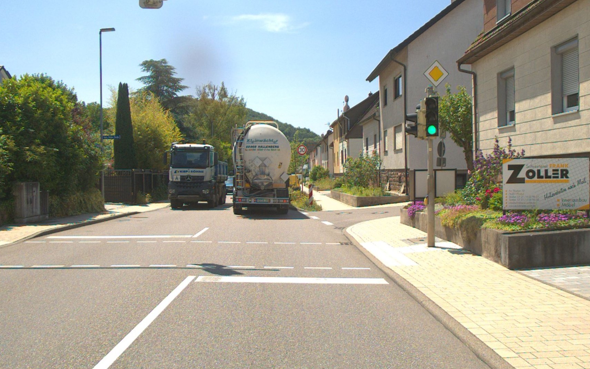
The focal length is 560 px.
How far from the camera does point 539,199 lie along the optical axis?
10.3 m

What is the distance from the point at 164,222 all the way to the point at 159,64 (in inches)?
2155

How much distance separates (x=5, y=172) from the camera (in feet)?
57.7

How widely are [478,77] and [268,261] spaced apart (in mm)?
10536

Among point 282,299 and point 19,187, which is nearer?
point 282,299

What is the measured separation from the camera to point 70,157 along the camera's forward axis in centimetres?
2094

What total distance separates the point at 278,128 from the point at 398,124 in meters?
9.99

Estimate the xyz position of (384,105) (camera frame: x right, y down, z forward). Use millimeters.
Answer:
(5715, -4806, 35352)

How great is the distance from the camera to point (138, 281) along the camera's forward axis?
8448 millimetres

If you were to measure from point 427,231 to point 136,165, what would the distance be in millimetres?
23700

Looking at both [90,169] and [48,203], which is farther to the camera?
[90,169]

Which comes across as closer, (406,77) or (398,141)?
(406,77)

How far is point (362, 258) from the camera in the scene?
11.2 meters

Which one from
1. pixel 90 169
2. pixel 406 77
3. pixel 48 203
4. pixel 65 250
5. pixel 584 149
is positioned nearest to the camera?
pixel 584 149

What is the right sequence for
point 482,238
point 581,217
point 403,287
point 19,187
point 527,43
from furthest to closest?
point 19,187
point 527,43
point 482,238
point 581,217
point 403,287

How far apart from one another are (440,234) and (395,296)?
647cm

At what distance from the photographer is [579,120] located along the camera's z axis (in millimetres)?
11777

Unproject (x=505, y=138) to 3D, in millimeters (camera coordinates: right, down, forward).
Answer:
(5948, -1245, 15711)

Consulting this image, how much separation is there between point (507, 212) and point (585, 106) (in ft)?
9.07

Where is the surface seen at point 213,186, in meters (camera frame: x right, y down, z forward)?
(-4.57, 0.11, 31.24)

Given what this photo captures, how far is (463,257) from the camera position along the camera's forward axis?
34.4ft

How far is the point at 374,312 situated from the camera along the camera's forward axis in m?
6.65

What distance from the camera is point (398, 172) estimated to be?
31.1 m
